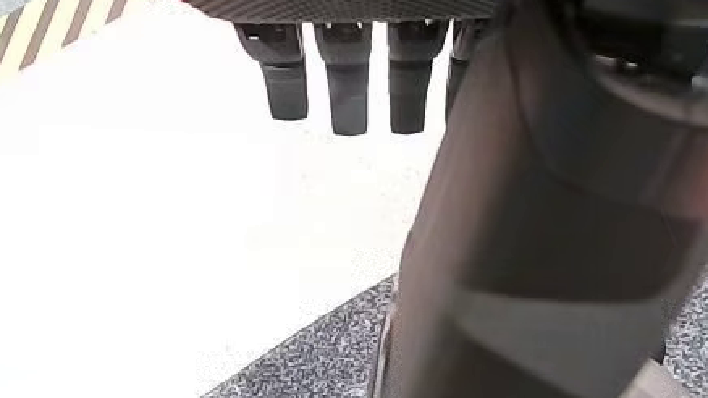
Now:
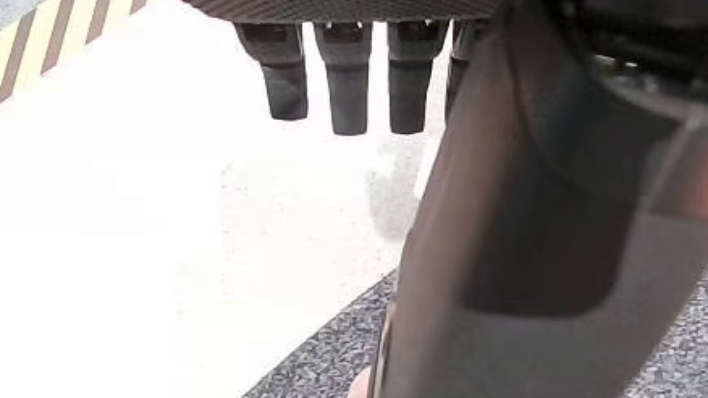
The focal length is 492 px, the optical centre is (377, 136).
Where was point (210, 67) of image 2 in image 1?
hidden
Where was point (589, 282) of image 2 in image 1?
on the gripper
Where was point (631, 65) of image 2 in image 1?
on the gripper
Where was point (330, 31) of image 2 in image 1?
on the gripper
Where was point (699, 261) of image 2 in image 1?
on the gripper
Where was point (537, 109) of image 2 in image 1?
on the gripper
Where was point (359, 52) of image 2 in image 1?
on the gripper
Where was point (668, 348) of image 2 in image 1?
out of view
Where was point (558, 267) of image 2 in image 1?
on the gripper
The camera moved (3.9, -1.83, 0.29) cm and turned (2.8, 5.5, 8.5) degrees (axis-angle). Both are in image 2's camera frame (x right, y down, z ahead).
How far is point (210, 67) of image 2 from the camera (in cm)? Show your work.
In image 1: hidden, so can't triangulate
Depth by eye ≈ 56.7 cm
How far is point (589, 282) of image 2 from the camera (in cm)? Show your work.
In image 1: it moves with the camera, so can't triangulate
Depth by eye ≈ 6.3 cm
